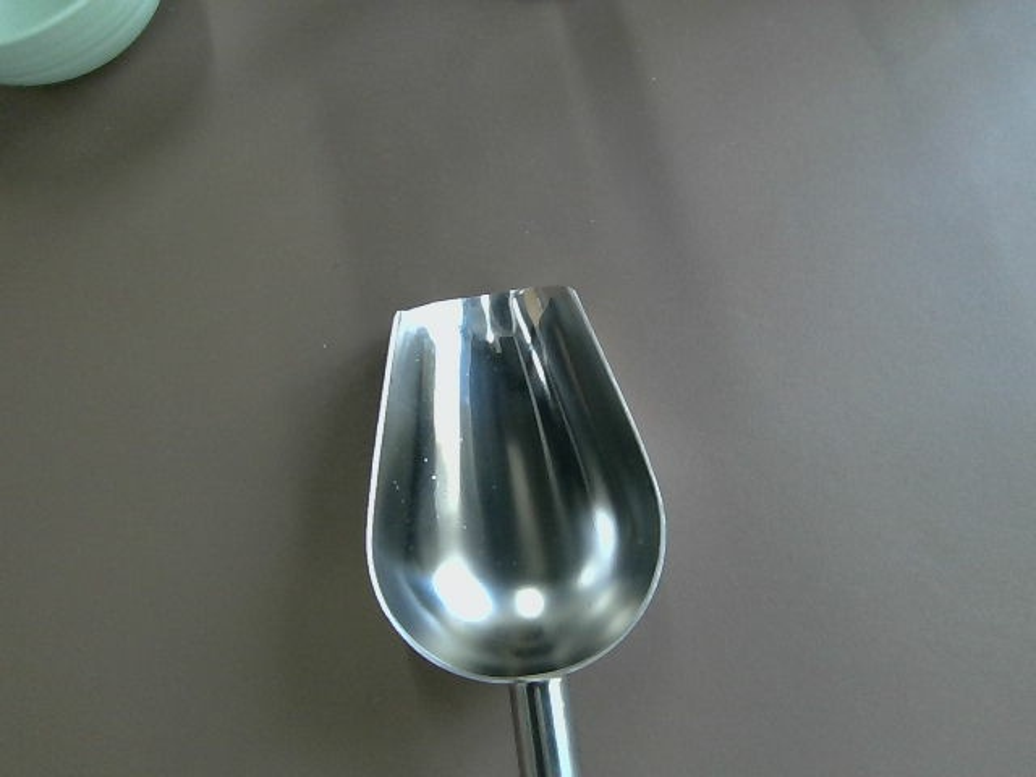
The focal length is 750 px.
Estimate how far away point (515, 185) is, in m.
0.315
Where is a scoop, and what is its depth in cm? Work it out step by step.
Pixel: (515, 518)
Edge pixels: (368, 531), (662, 531)
Apparent size = 662 − 368 = 294 px
Physical size ≈ 9.7 cm
Depth = focal length × physical size ÷ apparent size = 750 × 9.7 ÷ 294 = 24.7 cm
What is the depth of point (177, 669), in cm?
27.8
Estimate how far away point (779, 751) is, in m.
0.261
